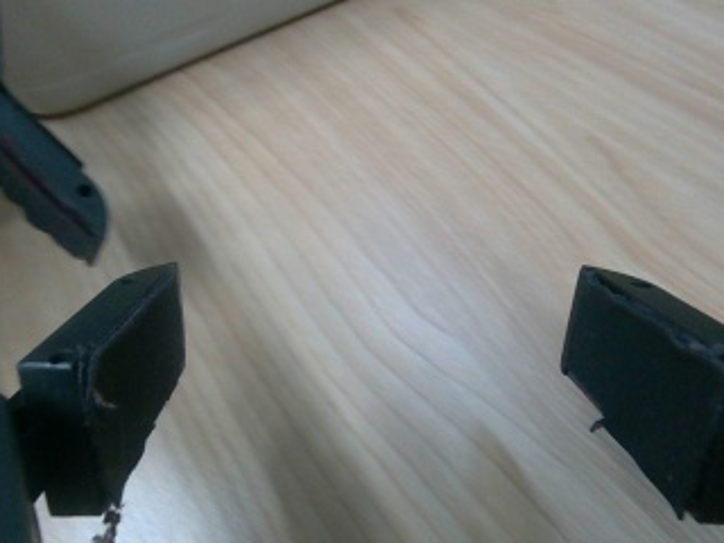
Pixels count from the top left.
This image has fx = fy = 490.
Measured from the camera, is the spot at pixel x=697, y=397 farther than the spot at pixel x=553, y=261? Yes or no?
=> No
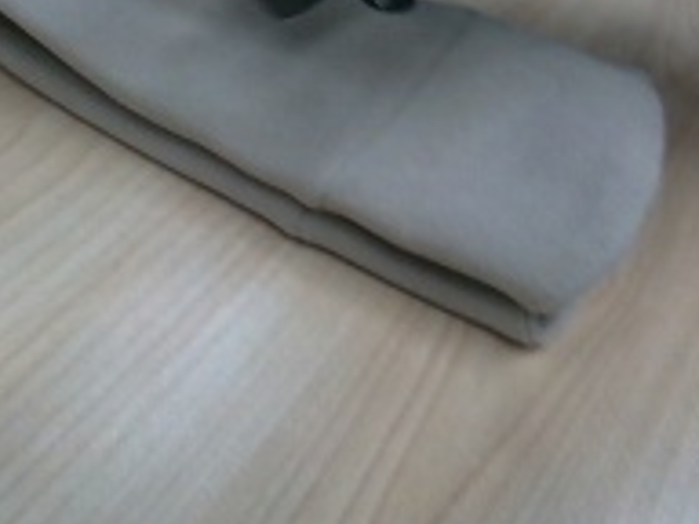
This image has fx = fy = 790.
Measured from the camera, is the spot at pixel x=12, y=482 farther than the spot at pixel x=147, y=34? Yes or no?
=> No
